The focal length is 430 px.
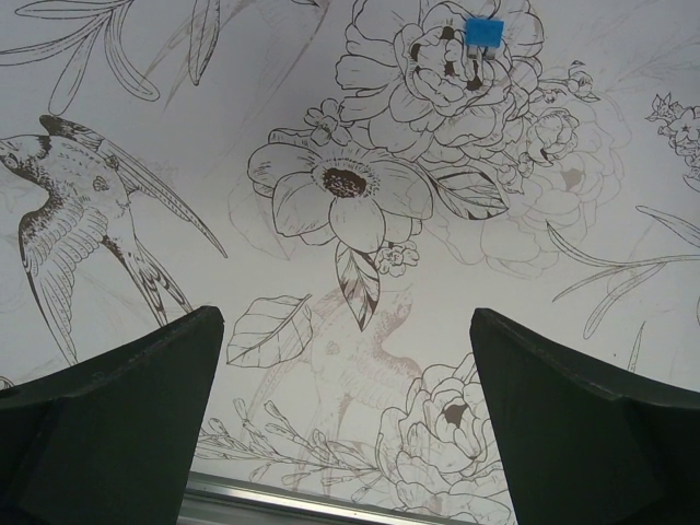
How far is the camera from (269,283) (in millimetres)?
234

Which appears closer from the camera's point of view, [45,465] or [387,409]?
[45,465]

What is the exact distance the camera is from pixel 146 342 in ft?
0.350

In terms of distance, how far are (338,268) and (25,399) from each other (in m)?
0.175

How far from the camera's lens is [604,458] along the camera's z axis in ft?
0.236

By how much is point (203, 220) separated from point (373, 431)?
157 millimetres

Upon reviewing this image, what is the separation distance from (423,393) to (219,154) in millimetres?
177

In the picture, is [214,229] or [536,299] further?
[536,299]

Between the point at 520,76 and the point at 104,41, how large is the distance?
21.0cm

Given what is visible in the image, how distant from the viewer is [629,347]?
265 millimetres

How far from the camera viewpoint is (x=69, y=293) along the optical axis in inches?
8.81

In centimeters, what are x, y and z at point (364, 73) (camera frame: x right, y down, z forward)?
(0.7, -9.7, 21.8)

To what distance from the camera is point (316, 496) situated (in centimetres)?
26.2

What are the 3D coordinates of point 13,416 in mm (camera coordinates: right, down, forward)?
(-47, 21, 59)

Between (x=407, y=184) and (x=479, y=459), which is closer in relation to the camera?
(x=407, y=184)

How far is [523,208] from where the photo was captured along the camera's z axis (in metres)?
0.241

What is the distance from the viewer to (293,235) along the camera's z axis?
0.230 meters
